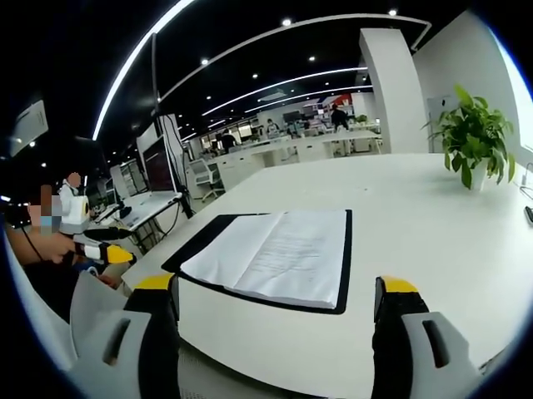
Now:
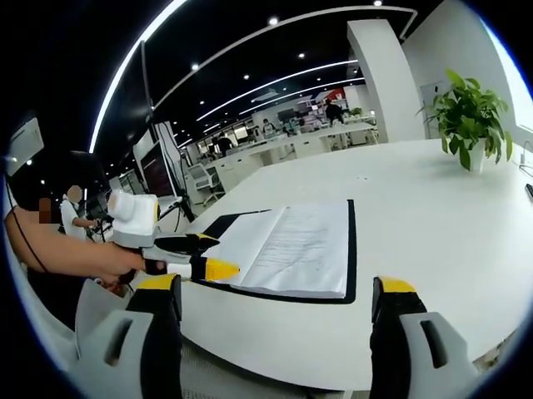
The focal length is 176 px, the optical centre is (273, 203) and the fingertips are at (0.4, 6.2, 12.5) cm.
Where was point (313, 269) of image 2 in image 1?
[306, 278]
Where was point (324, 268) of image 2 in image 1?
[317, 278]
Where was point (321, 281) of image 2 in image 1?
[313, 290]
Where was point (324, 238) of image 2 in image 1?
[319, 247]
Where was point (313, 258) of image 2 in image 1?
[307, 266]
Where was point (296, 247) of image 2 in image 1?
[291, 254]
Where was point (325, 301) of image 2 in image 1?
[316, 310]
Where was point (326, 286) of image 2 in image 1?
[318, 295]
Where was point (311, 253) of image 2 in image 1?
[306, 262]
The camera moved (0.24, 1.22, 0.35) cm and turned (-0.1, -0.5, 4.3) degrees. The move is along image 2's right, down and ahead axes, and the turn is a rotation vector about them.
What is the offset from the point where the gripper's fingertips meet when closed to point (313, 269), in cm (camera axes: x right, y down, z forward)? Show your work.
Match in image 1: (306, 278)
Lens distortion: small
With the camera's turn undone = (306, 278) rotated by (0.1, 0.5, -4.3) degrees = (313, 275)
Disparity in y = 275 - 269 = 6 px, too small to triangulate
Depth by eye ≈ 27.5 cm
Right of the camera ≈ 6.7 cm
Down from the camera ≈ 11.1 cm
From the fingertips = (right, down, depth) - fingertips = (6.7, 11.1, 27.5) - (0.4, 6.2, 12.5) = (6.3, 4.9, 15.0) cm
Is that point where the fingertips would close? no
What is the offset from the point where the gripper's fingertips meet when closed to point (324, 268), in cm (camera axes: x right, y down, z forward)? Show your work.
Match in image 1: (317, 278)
Lens distortion: small
With the camera's turn undone = (317, 278) rotated by (0.1, 0.5, -4.3) degrees = (324, 274)
Disparity in y = 274 - 268 = 6 px, too small to triangulate
Depth by eye ≈ 26.8 cm
Right of the camera ≈ 8.4 cm
Down from the camera ≈ 10.8 cm
From the fingertips = (right, down, depth) - fingertips = (8.4, 10.8, 26.8) - (0.4, 6.2, 12.5) = (8.0, 4.6, 14.3) cm
Is that point where the fingertips would close? no
